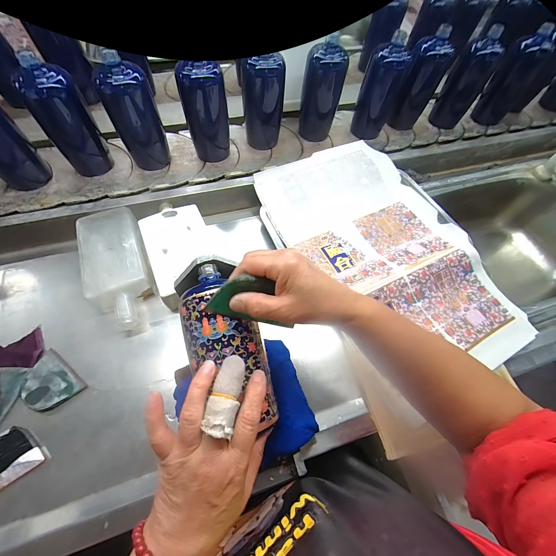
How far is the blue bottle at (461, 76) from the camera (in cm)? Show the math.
Edges: (501, 23), (437, 127)
True span: about 29.2 cm
Span in the image = sqrt((501 - 437)^2 + (127 - 23)^2) = 122 px
Focal length: about 260 px
Distance = focal length * true span / span in the image = 260 * 29.2 / 122 = 62.2 cm
